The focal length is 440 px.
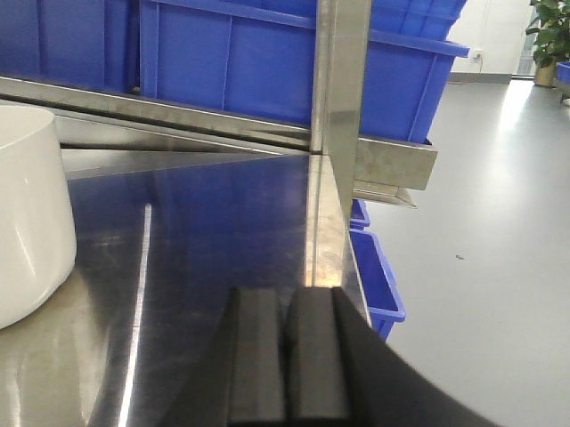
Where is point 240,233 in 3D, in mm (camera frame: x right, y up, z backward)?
(-42, -32, -423)

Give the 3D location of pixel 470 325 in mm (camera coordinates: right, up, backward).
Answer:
(642, -433, -1534)

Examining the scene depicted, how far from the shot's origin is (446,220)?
7.336ft

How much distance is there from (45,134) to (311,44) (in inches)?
15.67

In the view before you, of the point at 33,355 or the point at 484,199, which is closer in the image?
the point at 33,355

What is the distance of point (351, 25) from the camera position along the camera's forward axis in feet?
1.752

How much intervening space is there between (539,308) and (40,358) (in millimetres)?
1764

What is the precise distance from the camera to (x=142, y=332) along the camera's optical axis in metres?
0.295

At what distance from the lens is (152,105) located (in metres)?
0.635

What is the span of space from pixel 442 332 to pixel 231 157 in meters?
1.167

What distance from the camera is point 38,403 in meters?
0.246

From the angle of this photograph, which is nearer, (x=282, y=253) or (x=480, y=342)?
(x=282, y=253)

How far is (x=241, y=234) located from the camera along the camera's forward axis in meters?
0.421

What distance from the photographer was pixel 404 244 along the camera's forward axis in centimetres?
199.5

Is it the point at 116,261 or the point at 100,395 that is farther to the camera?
the point at 116,261

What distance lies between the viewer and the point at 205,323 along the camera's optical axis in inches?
11.85

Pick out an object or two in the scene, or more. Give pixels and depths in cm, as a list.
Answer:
- white bin (27, 223): 28.2 cm

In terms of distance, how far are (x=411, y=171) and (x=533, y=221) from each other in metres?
1.872
